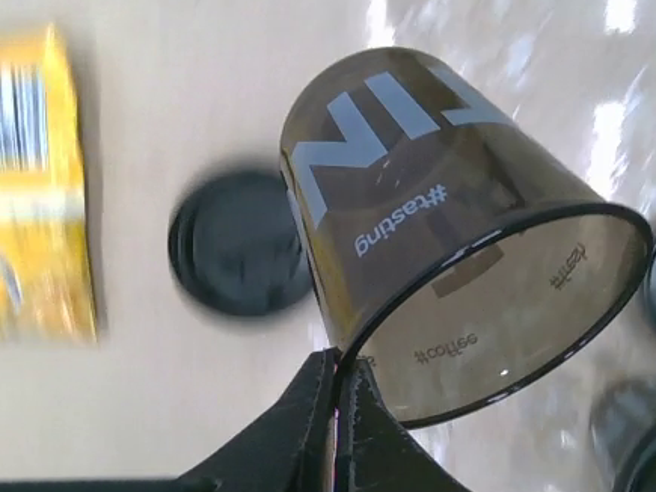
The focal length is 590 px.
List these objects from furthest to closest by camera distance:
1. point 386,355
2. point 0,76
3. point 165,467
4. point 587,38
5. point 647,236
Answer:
point 165,467 → point 0,76 → point 587,38 → point 386,355 → point 647,236

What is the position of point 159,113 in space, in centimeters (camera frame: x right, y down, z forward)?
(-9.8, -7.7, 35.5)

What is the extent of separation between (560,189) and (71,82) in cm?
29.8

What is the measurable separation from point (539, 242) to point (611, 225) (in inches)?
0.88

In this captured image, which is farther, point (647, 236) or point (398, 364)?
point (398, 364)

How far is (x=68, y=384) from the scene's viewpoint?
379mm

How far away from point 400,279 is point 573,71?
9.91 inches

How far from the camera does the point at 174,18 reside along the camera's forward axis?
0.35m

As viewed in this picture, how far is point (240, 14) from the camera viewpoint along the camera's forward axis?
1.122ft

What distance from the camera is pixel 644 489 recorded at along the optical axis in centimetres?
22.9

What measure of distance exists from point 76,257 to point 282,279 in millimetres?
120

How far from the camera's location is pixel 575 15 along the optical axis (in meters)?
0.31

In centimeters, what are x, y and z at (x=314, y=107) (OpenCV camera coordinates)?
(-0.4, -4.1, 17.9)

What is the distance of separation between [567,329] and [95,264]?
0.964 feet

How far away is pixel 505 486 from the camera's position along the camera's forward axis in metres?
0.34

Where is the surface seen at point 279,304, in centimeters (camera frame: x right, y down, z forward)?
(-2.8, 3.4, 34.5)

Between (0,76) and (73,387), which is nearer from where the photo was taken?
(0,76)

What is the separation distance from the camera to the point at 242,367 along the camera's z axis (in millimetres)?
361

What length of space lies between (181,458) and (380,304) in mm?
297

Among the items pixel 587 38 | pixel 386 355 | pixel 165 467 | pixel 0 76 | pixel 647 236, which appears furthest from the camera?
pixel 165 467

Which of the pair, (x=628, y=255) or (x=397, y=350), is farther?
(x=397, y=350)

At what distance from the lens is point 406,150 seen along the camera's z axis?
0.14 m

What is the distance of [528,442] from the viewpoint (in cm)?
33.7
